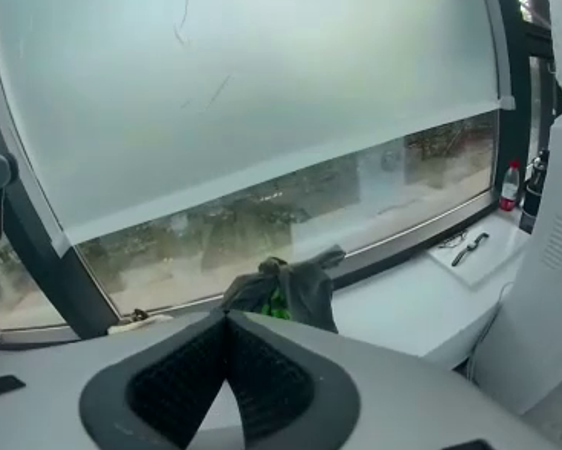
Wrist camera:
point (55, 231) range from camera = 428 millimeters
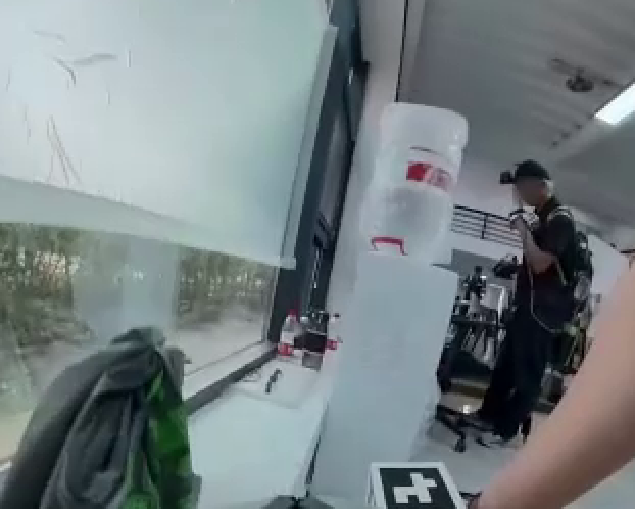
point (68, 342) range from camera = 408 millimeters
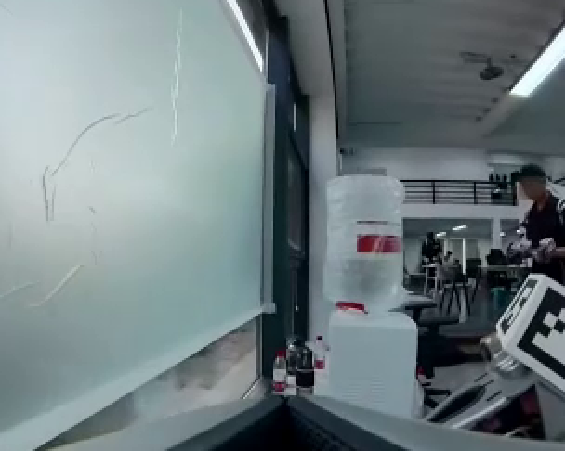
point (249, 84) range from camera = 1295 millimeters
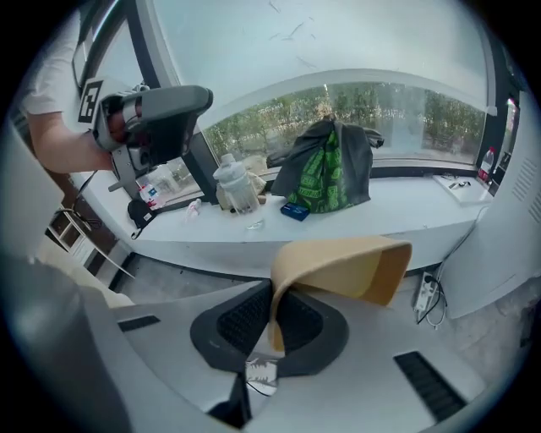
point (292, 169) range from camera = 359 millimeters
